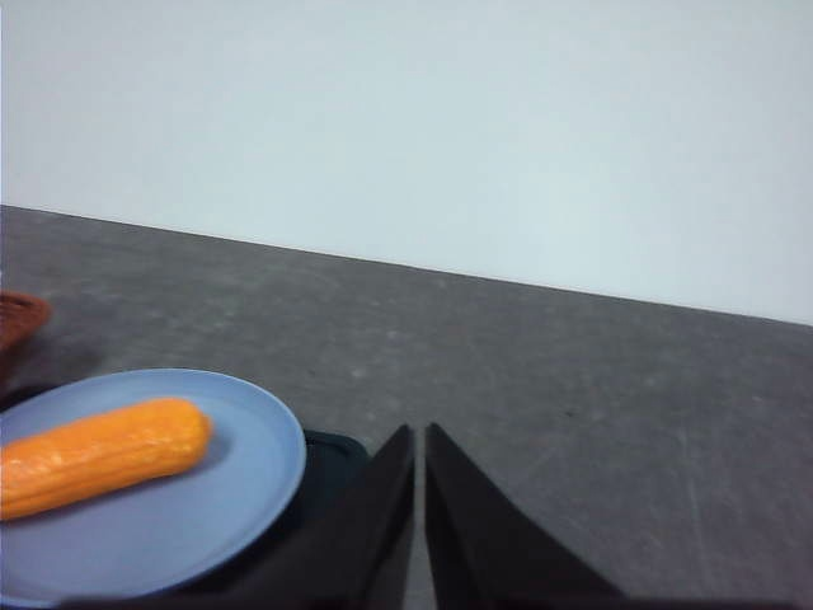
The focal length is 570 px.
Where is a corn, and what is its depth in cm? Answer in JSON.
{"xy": [99, 454], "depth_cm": 32.8}
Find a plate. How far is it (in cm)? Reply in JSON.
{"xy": [241, 483], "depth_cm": 36.0}
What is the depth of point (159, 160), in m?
0.750
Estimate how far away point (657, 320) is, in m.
0.703
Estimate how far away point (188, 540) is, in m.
0.322
